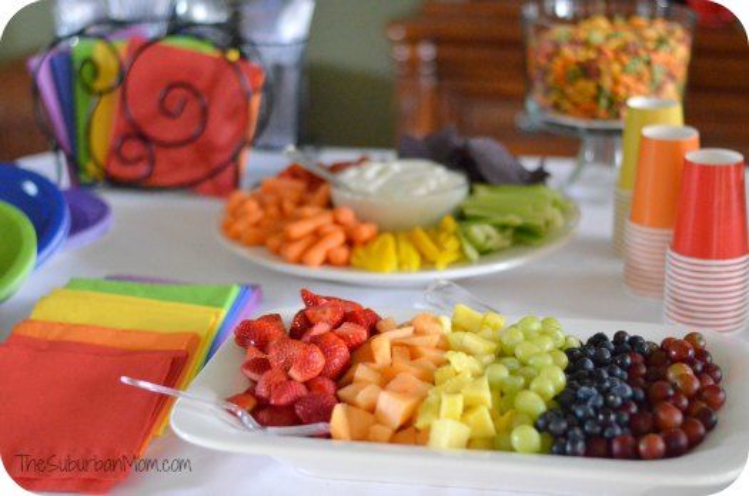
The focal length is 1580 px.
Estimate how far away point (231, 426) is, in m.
1.157
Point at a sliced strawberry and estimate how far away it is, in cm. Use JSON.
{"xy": [327, 300], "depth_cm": 129.1}
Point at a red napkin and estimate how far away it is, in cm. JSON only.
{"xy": [183, 119], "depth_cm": 178.1}
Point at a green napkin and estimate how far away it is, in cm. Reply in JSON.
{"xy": [163, 291], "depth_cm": 143.5}
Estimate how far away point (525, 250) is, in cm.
153.5
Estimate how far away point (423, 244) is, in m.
1.521
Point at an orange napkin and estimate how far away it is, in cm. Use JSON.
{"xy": [117, 342], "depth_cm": 133.5}
